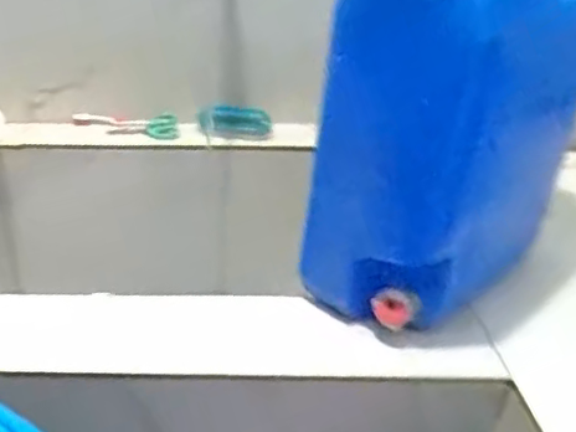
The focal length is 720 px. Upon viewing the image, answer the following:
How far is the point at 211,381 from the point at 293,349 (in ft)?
0.320

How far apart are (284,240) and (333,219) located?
46.1cm

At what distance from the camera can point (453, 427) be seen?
0.832m

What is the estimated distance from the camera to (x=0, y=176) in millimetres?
1102

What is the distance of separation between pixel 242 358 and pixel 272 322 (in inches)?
2.66

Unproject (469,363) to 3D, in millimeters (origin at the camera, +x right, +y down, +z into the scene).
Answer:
(183, 155, 823)

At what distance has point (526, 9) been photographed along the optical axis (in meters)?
0.716

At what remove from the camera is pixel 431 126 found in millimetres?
742

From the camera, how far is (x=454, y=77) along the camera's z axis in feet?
2.343

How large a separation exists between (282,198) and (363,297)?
44.6 centimetres

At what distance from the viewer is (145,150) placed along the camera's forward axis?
1.187 m

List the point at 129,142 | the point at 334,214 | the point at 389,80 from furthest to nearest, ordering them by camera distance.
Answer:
the point at 129,142 > the point at 334,214 > the point at 389,80

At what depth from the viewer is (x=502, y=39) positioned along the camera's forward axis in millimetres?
701

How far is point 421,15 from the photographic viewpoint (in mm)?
677

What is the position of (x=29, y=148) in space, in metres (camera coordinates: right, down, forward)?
(-0.423, -0.112, 1.132)

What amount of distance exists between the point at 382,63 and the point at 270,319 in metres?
0.303

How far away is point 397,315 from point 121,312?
12.01 inches

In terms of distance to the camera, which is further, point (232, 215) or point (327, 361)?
point (232, 215)

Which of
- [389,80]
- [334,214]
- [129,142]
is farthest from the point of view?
[129,142]

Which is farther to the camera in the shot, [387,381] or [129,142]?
[129,142]

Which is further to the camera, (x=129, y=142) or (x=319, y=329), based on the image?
(x=129, y=142)

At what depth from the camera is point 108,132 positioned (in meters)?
1.187

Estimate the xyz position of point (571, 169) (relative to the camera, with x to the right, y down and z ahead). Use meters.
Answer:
(0.442, -0.075, 1.304)
